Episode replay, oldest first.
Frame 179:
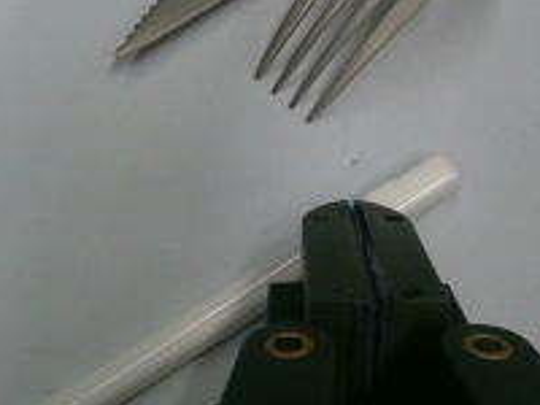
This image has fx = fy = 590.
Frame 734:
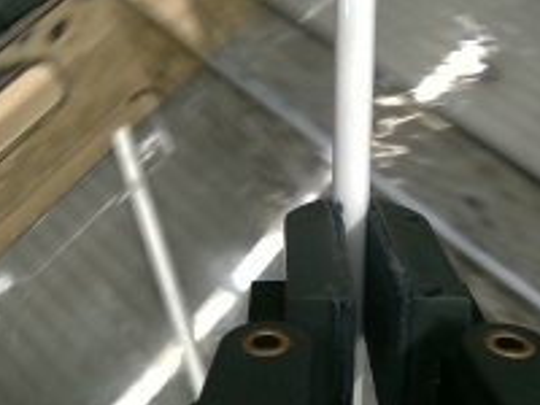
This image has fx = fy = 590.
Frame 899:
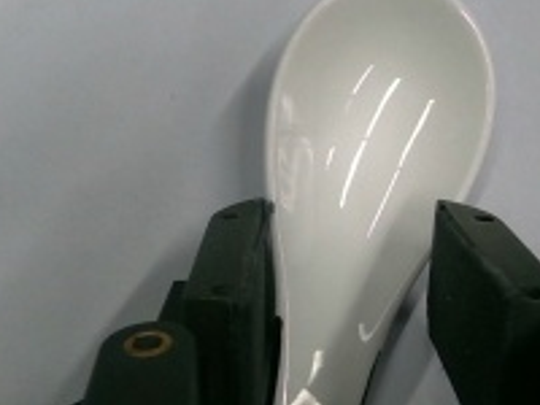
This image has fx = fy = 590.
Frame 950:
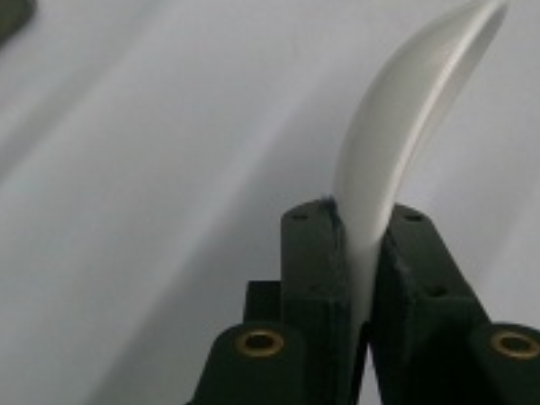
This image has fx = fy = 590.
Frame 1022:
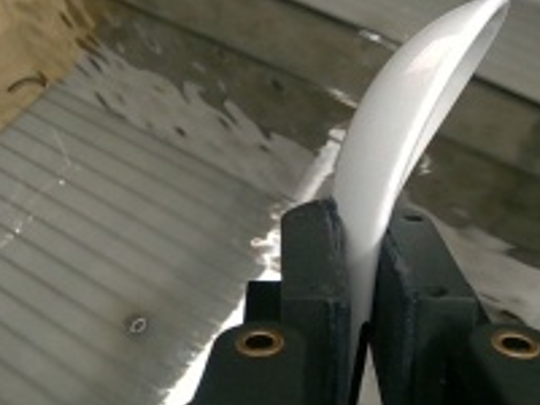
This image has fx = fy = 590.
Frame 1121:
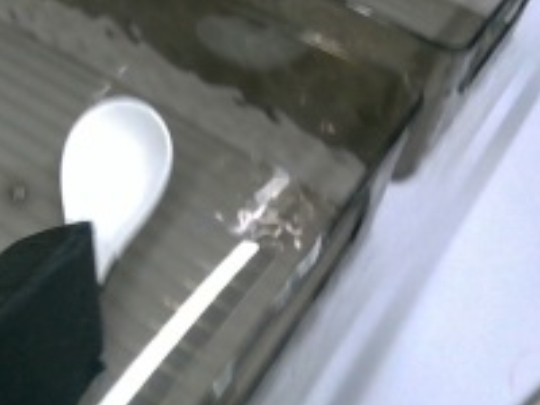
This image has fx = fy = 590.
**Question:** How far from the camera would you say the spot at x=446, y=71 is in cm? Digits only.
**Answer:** 21.3

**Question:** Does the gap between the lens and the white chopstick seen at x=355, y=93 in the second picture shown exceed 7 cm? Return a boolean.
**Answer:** true

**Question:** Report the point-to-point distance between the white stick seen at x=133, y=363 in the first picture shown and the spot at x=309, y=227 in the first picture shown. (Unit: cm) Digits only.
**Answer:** 4.3

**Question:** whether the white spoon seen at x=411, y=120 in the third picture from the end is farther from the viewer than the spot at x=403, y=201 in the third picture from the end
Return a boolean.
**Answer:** false

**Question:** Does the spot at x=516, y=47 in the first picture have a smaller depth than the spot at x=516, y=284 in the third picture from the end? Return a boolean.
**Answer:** true

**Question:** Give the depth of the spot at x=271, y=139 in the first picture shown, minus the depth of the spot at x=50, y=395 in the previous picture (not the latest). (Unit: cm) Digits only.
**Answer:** -8.1

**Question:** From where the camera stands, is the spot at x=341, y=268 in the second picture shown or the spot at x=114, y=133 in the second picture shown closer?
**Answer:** spot at x=341, y=268 in the second picture shown

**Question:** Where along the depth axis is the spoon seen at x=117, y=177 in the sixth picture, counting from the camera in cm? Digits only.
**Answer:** 23.9

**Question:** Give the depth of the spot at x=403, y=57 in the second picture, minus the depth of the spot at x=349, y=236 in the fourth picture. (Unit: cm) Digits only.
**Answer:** 19.1

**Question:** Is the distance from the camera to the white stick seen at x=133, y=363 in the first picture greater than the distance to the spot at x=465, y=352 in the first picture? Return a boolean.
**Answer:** true

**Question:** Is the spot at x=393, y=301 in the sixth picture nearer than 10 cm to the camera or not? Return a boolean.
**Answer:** false

